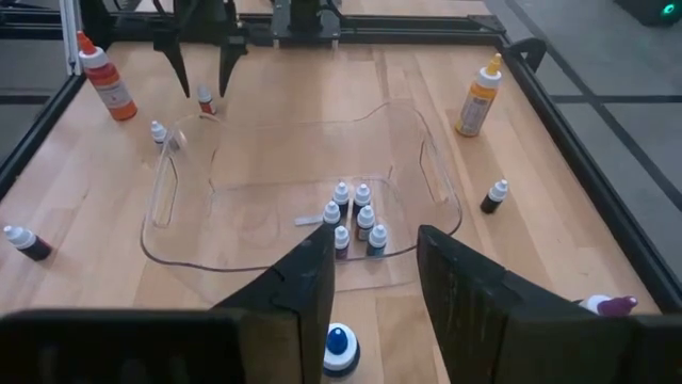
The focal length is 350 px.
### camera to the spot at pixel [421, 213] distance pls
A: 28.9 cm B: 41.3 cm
B

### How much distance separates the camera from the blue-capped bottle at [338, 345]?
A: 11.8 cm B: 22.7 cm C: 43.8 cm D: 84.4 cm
B

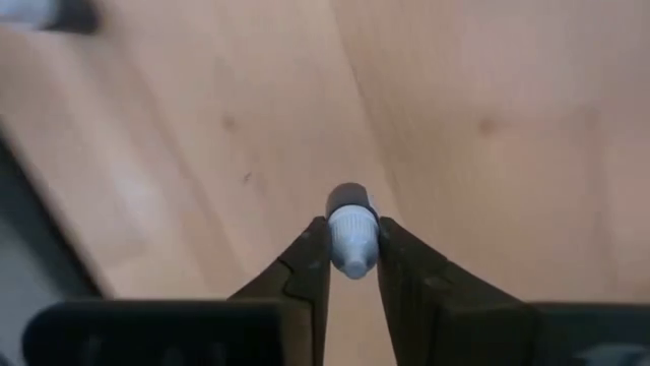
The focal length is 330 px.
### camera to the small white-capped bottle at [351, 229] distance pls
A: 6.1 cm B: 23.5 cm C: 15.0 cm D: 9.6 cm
D

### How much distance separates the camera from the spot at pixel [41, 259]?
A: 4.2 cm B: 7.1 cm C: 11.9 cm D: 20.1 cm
D

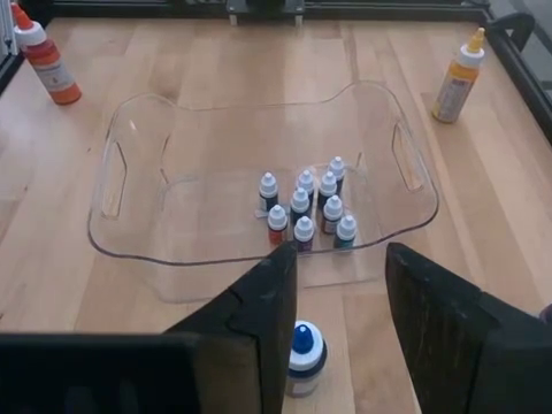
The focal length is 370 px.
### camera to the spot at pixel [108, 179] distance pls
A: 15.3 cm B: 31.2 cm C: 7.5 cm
B

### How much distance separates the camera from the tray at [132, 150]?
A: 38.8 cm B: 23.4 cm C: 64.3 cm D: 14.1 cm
A

